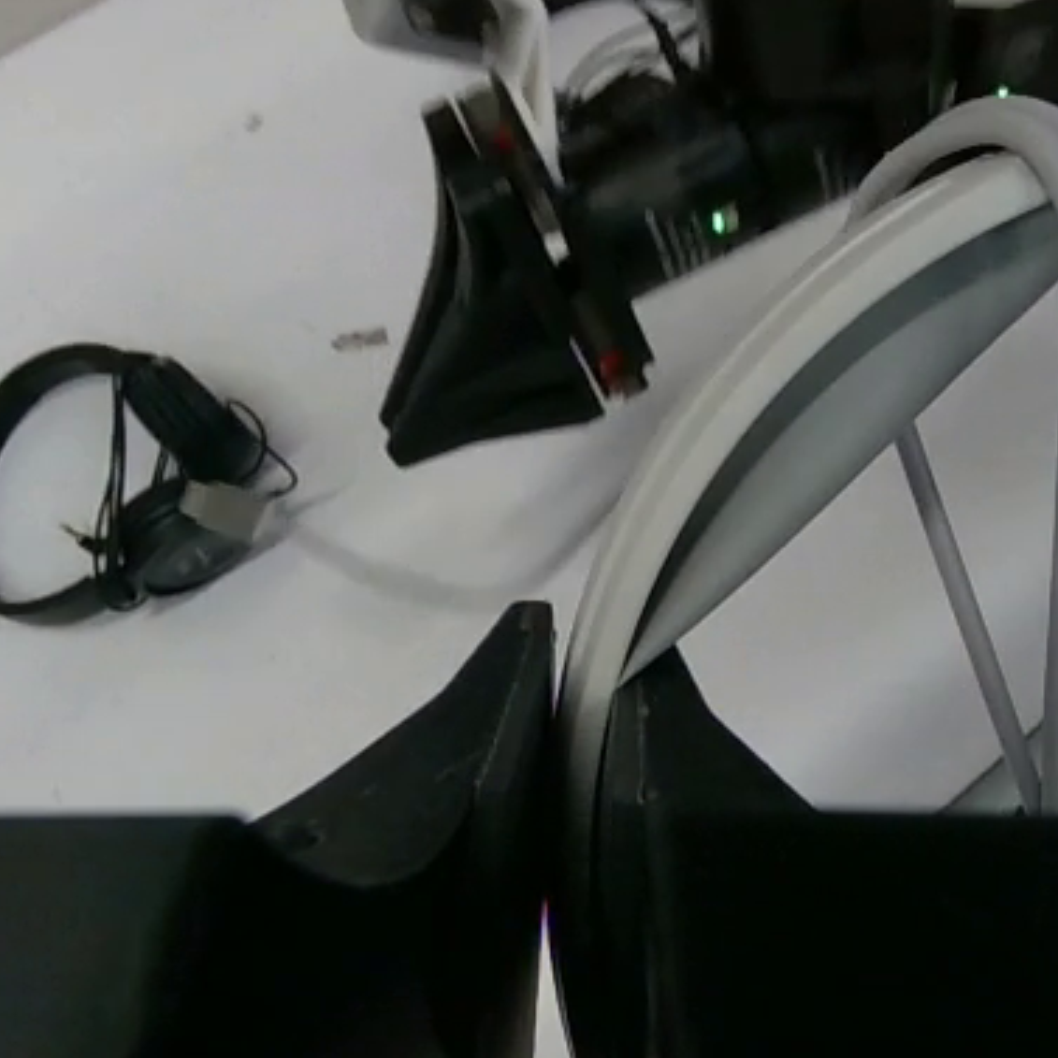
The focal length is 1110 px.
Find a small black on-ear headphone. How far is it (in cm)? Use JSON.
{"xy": [164, 543], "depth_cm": 51.7}
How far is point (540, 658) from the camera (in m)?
0.12
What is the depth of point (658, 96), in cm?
35.0
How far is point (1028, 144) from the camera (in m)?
0.11
